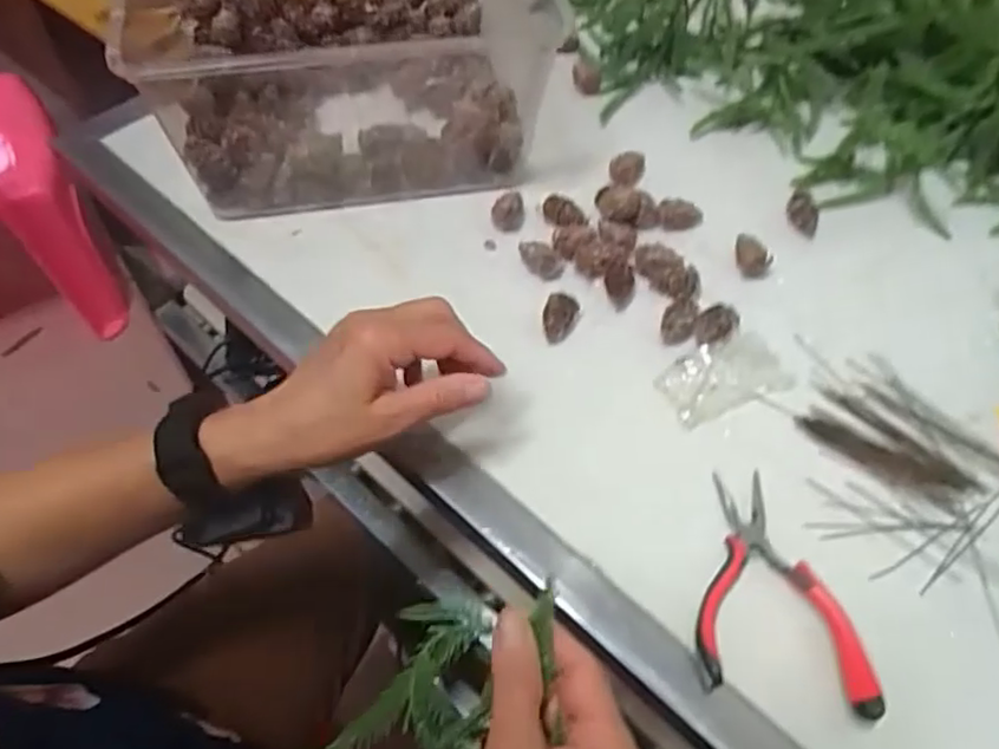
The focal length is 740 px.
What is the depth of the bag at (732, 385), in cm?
51.1
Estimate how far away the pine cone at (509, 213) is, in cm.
58.3
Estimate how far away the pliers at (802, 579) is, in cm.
41.5
